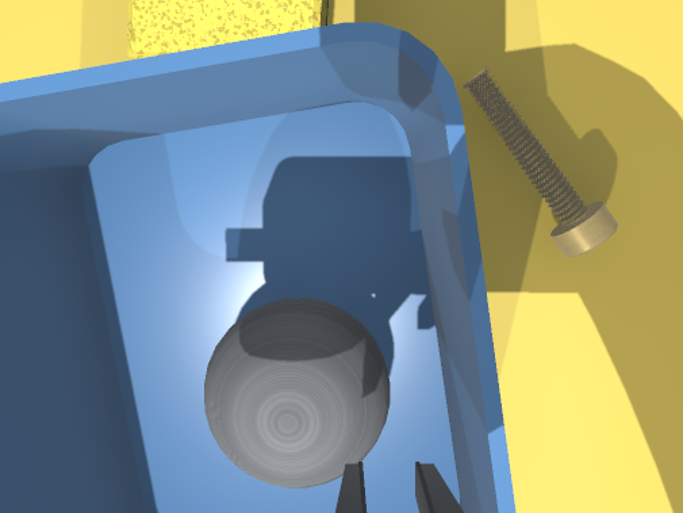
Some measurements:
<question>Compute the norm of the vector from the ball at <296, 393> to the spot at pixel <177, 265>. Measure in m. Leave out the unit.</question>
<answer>0.078</answer>
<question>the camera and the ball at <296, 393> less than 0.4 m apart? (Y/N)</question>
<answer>Y.</answer>
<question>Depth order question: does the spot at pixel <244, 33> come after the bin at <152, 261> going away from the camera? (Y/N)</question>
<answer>N.</answer>
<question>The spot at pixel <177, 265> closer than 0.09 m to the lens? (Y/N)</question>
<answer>N.</answer>
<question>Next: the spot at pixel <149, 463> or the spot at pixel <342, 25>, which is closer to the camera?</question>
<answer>spot at pixel <342, 25></answer>
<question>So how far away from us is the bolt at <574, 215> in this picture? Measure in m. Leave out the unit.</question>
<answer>0.199</answer>
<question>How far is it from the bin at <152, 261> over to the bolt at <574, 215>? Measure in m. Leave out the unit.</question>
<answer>0.143</answer>
